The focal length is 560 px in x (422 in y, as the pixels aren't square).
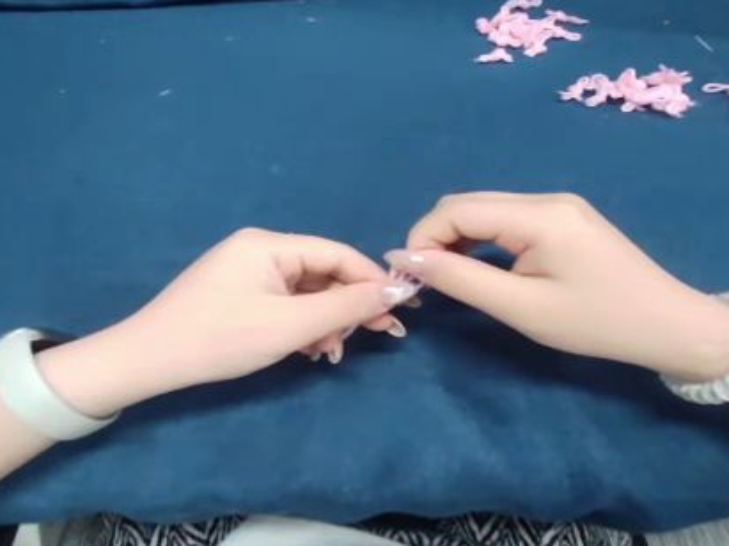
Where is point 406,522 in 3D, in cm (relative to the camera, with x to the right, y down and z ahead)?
(2.8, 22.3, 40.0)

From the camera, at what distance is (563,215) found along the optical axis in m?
0.196

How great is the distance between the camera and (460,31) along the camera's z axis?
511mm

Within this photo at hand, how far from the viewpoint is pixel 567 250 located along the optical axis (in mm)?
195

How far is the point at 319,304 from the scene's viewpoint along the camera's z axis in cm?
21.5

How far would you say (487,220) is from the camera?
205 mm

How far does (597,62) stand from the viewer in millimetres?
473

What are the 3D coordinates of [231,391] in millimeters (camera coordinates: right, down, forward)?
(-60, 70, 256)

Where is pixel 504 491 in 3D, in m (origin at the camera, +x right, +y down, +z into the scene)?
(0.055, 0.114, 0.234)

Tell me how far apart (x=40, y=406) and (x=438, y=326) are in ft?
0.573

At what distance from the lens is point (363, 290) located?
22.3cm

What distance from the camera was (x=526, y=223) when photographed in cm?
19.9

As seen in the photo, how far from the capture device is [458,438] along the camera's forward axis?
24.3 cm

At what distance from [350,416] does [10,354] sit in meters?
0.140

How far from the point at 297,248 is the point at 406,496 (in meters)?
0.137
